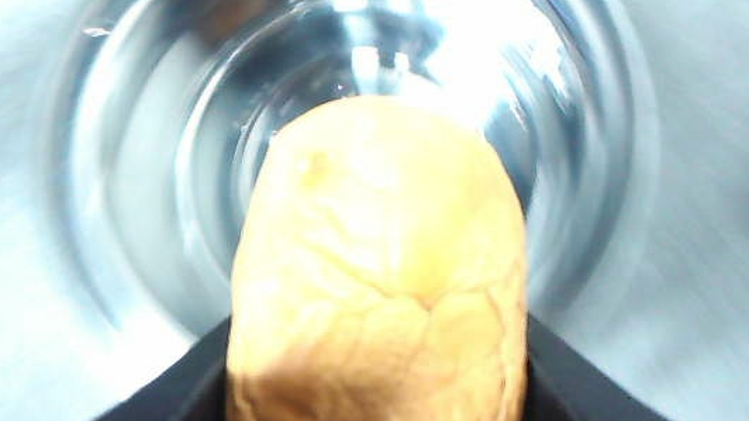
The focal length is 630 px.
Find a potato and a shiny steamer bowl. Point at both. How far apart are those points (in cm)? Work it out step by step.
Potato: pixel (376, 317), depth: about 8.8 cm
Shiny steamer bowl: pixel (349, 48), depth: about 32.1 cm
Difference across the image: about 8.4 cm
Depth difference = 32.1 - 8.8 = 23.3 cm
Total distance = sqrt(difference across the image^2 + depth difference^2) = sqrt(8.4^2 + 23.3^2) = 24.8 cm
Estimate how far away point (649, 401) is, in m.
0.340
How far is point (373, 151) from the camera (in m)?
0.101
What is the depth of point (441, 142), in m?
0.103
